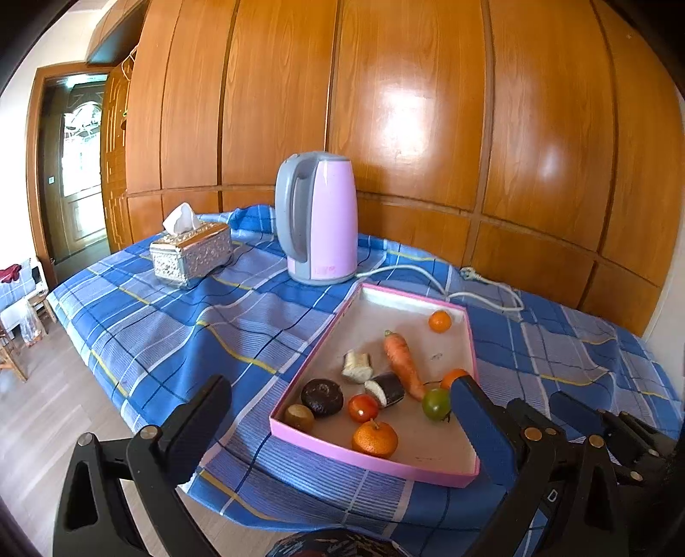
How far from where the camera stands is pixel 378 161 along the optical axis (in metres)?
0.564

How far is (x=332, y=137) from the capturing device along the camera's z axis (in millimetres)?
571

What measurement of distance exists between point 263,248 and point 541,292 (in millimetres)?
735

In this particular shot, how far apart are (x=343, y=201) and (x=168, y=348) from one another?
0.366 m

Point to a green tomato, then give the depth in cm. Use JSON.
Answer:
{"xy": [436, 403], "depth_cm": 23.2}

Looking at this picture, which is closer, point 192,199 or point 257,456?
point 257,456

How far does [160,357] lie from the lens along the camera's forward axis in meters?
0.287

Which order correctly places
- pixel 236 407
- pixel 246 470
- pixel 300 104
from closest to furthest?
pixel 246 470 < pixel 236 407 < pixel 300 104

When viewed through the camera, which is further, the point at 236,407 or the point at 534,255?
the point at 534,255

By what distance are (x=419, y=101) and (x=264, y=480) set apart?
28.05 inches

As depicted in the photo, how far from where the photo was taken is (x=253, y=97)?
22.37 inches

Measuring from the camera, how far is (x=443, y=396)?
9.25 inches

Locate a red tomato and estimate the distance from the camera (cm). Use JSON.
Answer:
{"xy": [362, 406], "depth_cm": 23.0}

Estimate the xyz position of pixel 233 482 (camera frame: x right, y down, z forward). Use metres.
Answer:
(-0.092, 0.159, 0.173)

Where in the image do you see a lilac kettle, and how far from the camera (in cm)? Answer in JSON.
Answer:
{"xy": [317, 218], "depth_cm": 43.2}

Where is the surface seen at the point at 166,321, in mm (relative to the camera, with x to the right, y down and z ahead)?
(-284, 38, 363)

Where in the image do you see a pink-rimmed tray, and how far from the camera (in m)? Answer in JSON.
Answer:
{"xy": [308, 364], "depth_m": 0.275}

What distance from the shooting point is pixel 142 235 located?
995 mm

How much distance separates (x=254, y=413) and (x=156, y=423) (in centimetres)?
11.6

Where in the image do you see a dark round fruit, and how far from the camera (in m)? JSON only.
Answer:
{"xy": [322, 396], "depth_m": 0.236}

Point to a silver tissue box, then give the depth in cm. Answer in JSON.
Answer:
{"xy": [191, 253], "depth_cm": 44.9}

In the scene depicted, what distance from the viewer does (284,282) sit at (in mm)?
501

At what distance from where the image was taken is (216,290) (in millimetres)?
459
